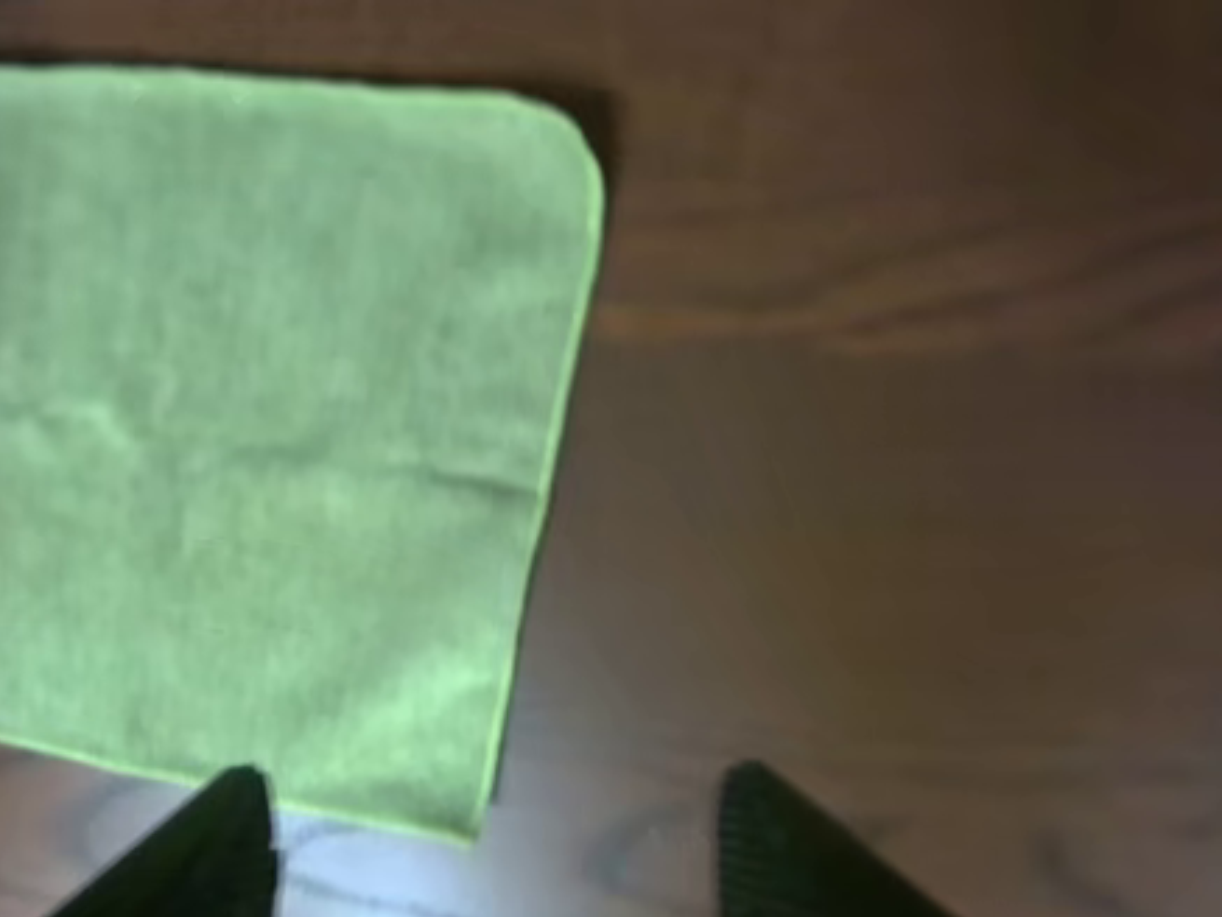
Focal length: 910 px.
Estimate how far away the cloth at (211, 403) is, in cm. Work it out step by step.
True size ≈ 29.9 cm
Edge pixels: (184, 781), (235, 75)
Apparent size = √((235 − 184)² + (781 − 75)²) = 708 px
Depth = focal length × true size ÷ apparent size = 910 × 29.9 ÷ 708 = 38.4 cm
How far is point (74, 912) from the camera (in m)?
0.063
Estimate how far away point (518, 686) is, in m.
0.372
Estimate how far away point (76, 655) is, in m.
0.397
